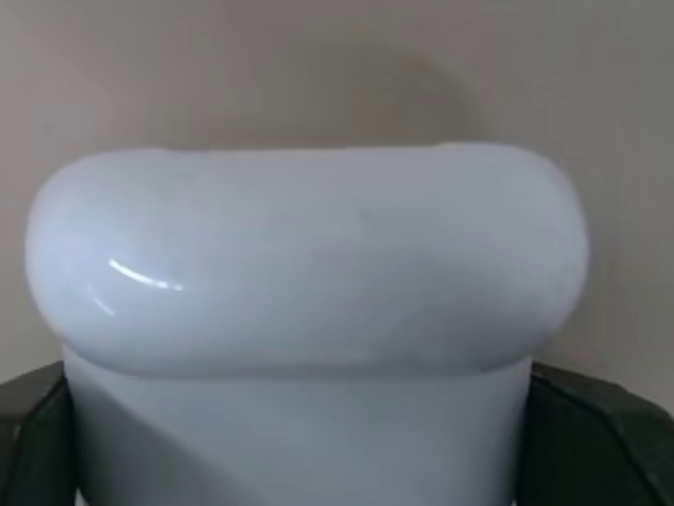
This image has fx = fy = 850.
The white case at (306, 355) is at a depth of 3.0 inches.
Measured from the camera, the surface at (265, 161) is 3.1 inches away.
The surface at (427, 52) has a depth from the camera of 4.0 inches.
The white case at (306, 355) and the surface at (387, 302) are 0.3 inches apart.
